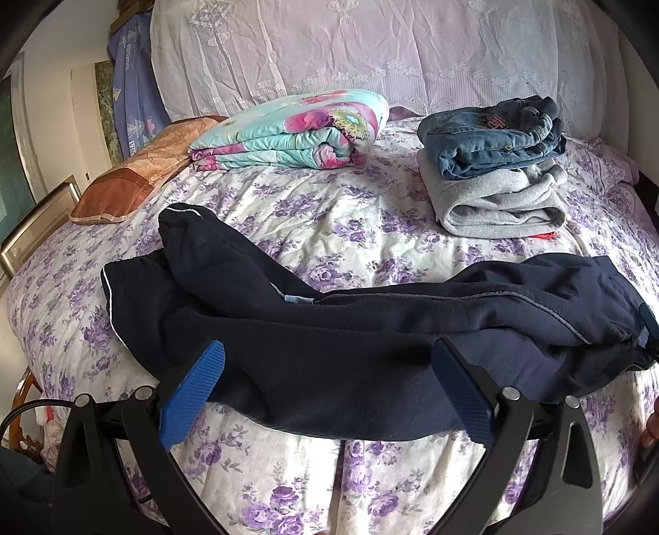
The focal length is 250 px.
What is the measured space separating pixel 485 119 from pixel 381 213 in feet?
0.755

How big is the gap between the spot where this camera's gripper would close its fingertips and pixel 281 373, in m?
0.035

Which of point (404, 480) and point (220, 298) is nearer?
point (404, 480)

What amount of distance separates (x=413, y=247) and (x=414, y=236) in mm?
22

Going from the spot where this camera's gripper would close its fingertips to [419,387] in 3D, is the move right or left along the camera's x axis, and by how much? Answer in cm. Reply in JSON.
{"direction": "right", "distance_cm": 4.8}

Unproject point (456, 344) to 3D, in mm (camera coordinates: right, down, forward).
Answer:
(70, 40, 121)

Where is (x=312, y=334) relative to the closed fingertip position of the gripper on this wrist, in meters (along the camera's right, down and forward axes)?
(-0.009, 0.002, 0.010)

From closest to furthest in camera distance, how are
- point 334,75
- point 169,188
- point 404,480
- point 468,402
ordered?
point 468,402
point 404,480
point 169,188
point 334,75

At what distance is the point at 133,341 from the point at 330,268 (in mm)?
200

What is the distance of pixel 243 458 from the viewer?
0.410ft

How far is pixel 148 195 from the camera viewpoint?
0.458 m

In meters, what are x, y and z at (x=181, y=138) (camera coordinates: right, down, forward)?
(-0.441, -0.398, 0.594)

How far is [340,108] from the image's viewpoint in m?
0.450

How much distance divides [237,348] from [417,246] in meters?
0.228

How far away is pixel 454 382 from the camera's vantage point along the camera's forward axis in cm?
8.5

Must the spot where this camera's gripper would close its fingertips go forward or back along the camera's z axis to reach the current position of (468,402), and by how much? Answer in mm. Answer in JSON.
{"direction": "back", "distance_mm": 58}

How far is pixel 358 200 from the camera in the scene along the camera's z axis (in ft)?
1.135

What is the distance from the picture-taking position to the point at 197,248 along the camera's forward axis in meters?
0.210

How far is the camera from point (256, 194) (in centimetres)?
39.3

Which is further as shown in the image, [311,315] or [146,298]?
[146,298]

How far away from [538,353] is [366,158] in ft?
1.424

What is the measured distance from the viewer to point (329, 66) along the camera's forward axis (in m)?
0.618

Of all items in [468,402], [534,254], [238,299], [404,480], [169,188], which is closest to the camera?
[468,402]

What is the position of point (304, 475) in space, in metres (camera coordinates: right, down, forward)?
(-0.015, 0.129, 0.120)

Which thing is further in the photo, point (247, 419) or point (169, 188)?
point (169, 188)

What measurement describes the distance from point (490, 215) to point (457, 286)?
0.186 m

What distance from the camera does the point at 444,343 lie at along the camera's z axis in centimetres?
9.9
